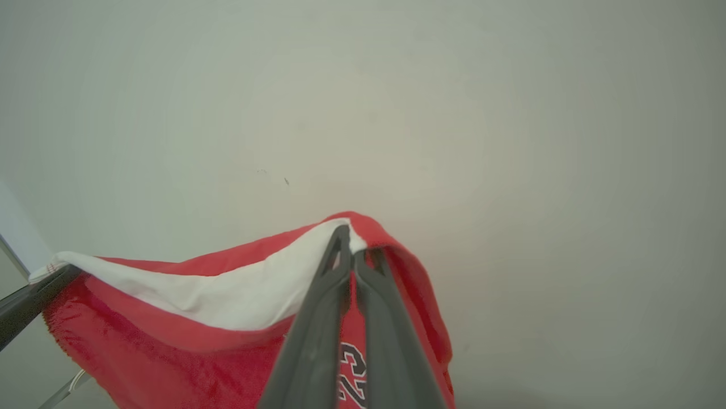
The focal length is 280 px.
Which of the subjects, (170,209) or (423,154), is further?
(170,209)

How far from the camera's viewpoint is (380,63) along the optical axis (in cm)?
20.9

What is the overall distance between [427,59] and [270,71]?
0.130m

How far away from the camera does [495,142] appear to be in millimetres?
207

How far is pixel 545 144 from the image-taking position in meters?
0.198

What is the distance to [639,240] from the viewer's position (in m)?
0.206

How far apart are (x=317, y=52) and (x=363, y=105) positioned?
0.195ft

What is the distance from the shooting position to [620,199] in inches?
7.79

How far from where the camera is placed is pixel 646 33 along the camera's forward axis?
0.644ft

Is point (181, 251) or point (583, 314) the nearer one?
point (583, 314)

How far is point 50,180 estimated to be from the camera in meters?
0.424

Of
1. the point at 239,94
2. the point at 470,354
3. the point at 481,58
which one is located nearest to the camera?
the point at 481,58

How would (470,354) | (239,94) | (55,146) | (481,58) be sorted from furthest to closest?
(55,146) → (470,354) → (239,94) → (481,58)

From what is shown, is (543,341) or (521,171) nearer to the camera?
(521,171)

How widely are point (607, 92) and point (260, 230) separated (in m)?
0.320

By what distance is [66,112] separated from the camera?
35.8cm

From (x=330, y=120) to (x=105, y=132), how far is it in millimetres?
295

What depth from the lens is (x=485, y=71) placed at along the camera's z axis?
0.196m

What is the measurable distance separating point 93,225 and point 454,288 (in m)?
0.514

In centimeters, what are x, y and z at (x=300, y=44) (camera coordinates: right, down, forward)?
(-5.3, -13.6, 23.8)

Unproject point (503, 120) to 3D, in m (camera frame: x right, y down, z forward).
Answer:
(0.101, -0.059, 0.199)

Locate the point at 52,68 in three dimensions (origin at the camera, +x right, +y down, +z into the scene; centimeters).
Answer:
(-45.3, -19.7, 38.0)

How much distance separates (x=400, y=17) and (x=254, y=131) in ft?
0.511
